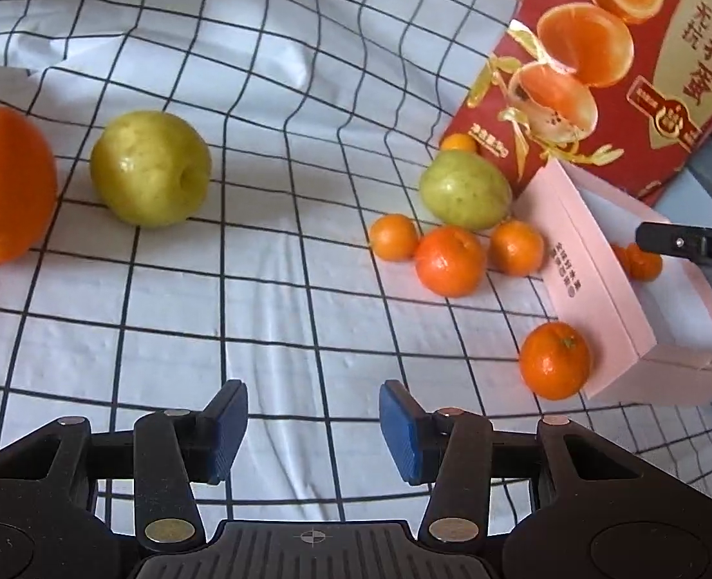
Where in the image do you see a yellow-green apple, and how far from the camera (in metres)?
(150, 167), 0.203 metres

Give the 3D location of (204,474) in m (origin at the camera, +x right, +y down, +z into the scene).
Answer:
(-0.031, 0.040, 0.093)

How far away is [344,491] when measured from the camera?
195 mm

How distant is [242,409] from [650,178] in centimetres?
46.1

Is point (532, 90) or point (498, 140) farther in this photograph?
point (498, 140)

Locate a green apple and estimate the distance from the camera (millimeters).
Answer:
[465, 189], 322 millimeters

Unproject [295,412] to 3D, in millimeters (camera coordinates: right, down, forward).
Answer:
(-26, 55, 211)

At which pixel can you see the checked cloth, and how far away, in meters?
[246,262], 0.255 meters

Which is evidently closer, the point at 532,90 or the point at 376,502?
the point at 376,502

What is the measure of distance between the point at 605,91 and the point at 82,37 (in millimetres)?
423

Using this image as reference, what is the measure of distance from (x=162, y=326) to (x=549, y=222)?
30.8 centimetres

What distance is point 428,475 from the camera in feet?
0.334

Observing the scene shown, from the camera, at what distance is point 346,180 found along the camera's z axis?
0.345 metres

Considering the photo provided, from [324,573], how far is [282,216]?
10.01 inches

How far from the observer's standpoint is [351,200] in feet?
1.088

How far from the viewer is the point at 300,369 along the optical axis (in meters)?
0.227

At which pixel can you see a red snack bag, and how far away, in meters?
[626, 24], 0.315 meters

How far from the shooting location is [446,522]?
65 mm

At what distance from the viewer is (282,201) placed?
30.1 cm

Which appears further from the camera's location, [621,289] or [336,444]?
[621,289]

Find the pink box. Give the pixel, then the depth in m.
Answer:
(600, 288), 0.310 m

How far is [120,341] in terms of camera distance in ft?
0.636
